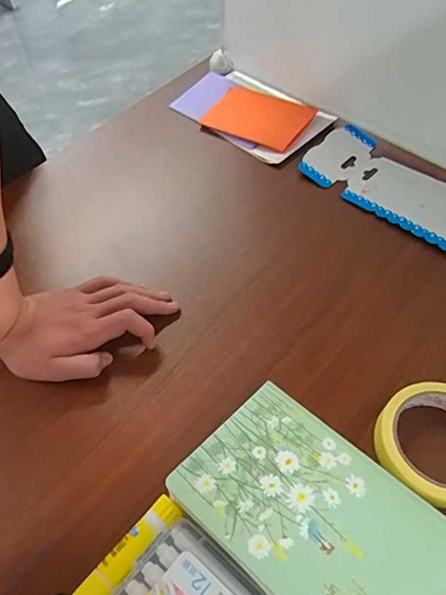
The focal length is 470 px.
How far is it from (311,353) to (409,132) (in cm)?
28.6

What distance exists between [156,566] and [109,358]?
0.188 meters

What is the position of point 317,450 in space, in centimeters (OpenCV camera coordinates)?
(7.5, 12.2, 36.8)

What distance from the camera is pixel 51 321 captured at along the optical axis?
0.428 m

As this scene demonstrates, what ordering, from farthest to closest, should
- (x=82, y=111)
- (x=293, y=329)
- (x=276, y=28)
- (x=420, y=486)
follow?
1. (x=82, y=111)
2. (x=276, y=28)
3. (x=293, y=329)
4. (x=420, y=486)

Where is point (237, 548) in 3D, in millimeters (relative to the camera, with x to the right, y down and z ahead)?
(10, 171, 308)

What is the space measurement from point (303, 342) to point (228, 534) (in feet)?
0.681

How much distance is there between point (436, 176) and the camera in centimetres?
57.3

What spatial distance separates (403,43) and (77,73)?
75.08 inches

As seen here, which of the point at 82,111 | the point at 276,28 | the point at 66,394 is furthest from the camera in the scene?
the point at 82,111

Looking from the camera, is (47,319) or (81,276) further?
(81,276)

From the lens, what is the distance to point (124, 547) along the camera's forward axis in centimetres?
33.1

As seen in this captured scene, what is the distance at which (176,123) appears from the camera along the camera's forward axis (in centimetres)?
66.6

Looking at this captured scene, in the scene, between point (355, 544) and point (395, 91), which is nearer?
point (355, 544)

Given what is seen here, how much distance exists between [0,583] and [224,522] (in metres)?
0.175

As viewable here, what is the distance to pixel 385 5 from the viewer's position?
46.8cm

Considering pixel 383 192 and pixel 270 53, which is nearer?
pixel 383 192

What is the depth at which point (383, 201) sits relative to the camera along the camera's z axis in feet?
1.789

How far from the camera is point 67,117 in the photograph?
6.437 ft

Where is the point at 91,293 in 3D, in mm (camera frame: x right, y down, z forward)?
(-133, -4, 464)

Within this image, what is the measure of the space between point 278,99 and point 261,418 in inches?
18.25

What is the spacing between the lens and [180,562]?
12.50 inches

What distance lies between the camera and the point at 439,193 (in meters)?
0.545
